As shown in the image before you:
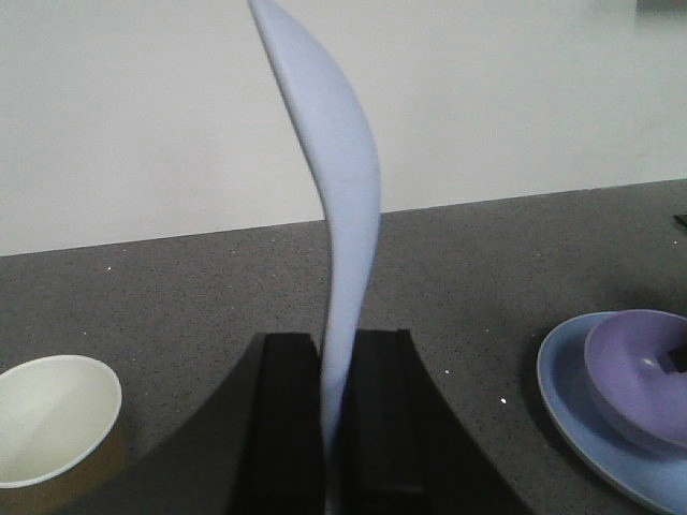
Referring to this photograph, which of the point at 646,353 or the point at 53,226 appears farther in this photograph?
the point at 53,226

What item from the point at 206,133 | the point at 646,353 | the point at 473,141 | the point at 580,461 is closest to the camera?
the point at 580,461

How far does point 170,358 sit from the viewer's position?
0.516m

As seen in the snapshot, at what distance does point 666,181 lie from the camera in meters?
0.867

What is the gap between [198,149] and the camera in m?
0.634

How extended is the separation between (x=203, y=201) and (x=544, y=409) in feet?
1.472

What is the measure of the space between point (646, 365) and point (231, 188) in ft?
1.605

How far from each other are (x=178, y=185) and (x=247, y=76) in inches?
6.19

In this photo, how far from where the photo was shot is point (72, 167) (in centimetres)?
60.7

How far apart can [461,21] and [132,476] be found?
2.172ft

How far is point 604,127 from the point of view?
778 mm

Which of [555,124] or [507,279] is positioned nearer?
[507,279]

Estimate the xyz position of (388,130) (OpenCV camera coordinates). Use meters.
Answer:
(0.074, -0.137, 0.689)

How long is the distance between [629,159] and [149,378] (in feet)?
2.465

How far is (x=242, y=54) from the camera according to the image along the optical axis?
0.590 meters

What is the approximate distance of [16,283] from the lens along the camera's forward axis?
60.0 centimetres

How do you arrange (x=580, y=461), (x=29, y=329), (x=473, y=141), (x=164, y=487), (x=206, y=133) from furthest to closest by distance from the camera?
(x=473, y=141) → (x=206, y=133) → (x=29, y=329) → (x=580, y=461) → (x=164, y=487)

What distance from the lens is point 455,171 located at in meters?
0.751

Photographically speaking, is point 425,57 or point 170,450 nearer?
point 170,450

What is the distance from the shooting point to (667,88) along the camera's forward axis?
769mm

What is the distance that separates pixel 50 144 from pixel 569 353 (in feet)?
1.899

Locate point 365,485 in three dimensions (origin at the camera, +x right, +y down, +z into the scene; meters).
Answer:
(0.005, 0.034, 0.073)

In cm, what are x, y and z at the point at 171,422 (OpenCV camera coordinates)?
(-13.6, 15.8, 45.5)
